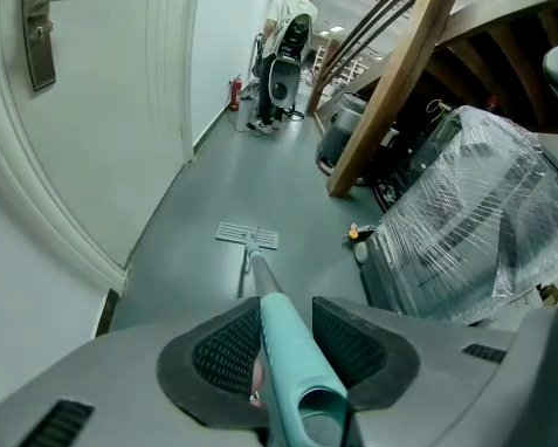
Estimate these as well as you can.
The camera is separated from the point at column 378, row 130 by 1.13 m.
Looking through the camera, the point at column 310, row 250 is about 1.26 m away.
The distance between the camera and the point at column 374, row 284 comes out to 1.05 m.
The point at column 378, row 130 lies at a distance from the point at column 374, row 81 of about 0.74 m.
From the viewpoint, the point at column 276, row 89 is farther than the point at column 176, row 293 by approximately 0.83 m.
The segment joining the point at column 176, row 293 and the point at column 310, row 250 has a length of 0.91 m.
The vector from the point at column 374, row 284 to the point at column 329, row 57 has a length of 3.42 m.
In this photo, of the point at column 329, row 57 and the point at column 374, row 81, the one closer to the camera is the point at column 374, row 81.
